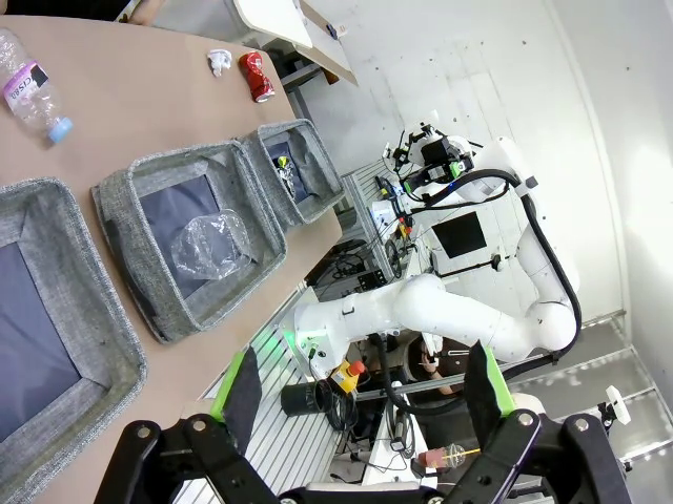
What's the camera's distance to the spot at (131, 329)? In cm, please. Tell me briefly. 32.6 cm or so.
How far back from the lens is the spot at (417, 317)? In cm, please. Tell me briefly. Its depth is about 84.6 cm.
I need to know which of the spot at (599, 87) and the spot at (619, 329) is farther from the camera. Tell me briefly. The spot at (619, 329) lies farther out.
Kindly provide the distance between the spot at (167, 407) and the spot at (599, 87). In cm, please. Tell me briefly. About 340.6 cm.
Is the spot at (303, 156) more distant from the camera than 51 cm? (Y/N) Y.
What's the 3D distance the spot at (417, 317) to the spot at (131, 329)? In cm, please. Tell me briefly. Just about 64.6 cm.
